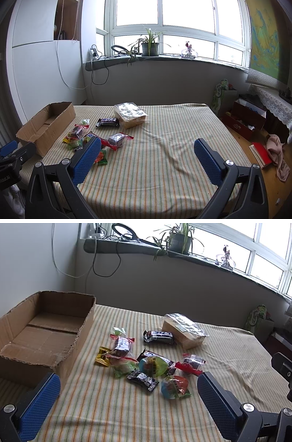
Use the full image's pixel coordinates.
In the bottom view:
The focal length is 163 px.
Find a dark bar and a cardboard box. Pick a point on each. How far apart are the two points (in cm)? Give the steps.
Dark bar: at (159, 337), depth: about 37.1 cm
Cardboard box: at (37, 335), depth: about 31.8 cm
Gap across the image: about 27.2 cm
Depth gap = 37.1 - 31.8 = 5.3 cm
Distance = sqrt(gap across the image^2 + depth gap^2) = sqrt(27.2^2 + 5.3^2) = 27.7 cm
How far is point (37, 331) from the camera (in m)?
0.331
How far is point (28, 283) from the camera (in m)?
0.444
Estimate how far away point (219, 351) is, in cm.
38.7
